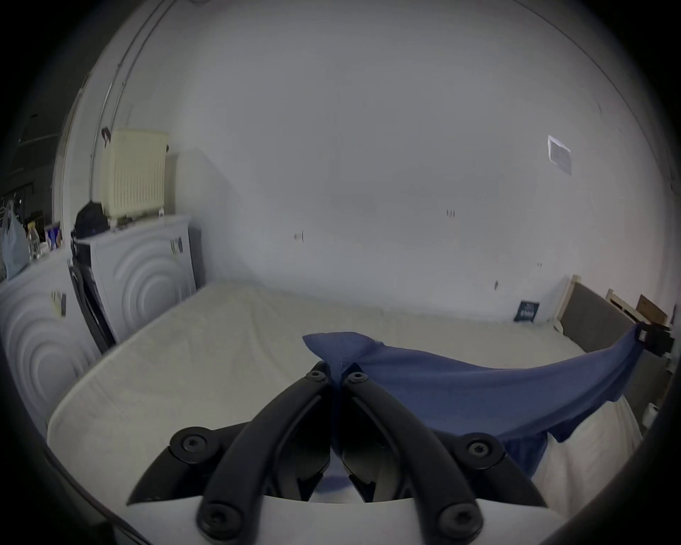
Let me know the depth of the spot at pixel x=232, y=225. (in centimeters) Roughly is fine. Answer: 93 centimeters.
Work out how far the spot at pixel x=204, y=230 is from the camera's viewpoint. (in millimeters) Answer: About 969 millimeters.
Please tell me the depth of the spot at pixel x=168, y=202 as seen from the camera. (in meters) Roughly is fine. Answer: 0.94 meters, roughly.
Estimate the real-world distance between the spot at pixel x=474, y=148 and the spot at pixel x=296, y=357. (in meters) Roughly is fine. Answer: It's about 1.04 meters.
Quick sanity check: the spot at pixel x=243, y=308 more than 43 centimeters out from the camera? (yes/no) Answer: Yes
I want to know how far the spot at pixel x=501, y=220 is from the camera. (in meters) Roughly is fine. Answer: Looks like 0.70 meters.
